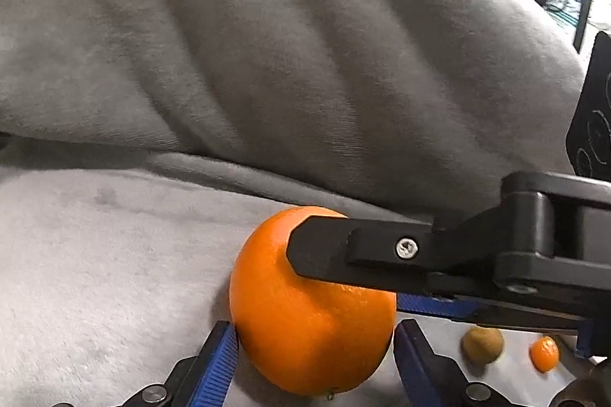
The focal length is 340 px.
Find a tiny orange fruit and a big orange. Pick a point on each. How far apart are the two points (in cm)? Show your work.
Tiny orange fruit: at (543, 349), depth: about 21.6 cm
Big orange: at (315, 336), depth: about 10.0 cm
Offset across the image: about 18.9 cm
Depth offset = 21.6 - 10.0 = 11.6 cm
Distance = sqrt(offset across the image^2 + depth offset^2) = sqrt(18.9^2 + 11.6^2) = 22.2 cm
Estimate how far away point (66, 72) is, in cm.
12.4
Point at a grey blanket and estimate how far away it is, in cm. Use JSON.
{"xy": [198, 52], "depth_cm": 14.6}
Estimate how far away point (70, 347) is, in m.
0.109
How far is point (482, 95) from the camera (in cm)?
17.3
